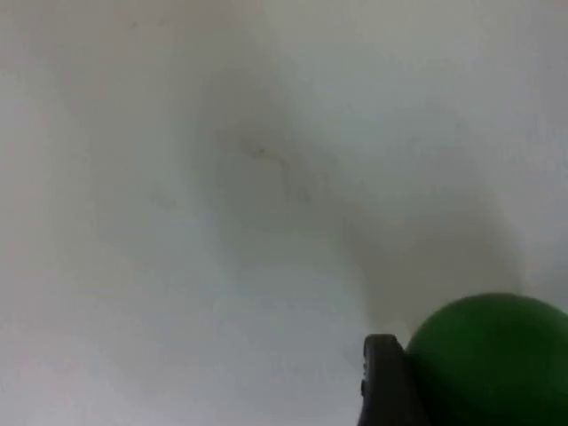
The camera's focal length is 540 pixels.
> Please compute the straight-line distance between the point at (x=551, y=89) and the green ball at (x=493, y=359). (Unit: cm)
Estimated: 7.3 centimetres.
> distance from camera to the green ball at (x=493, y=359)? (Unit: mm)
96 millimetres from the camera.
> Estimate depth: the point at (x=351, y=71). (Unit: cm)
That's 12.8 centimetres.
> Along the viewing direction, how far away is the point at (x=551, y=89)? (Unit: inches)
Around 5.2 inches.
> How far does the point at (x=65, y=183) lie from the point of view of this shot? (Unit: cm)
The depth is 12.8 centimetres.
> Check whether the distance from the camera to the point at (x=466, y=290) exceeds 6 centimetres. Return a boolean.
True
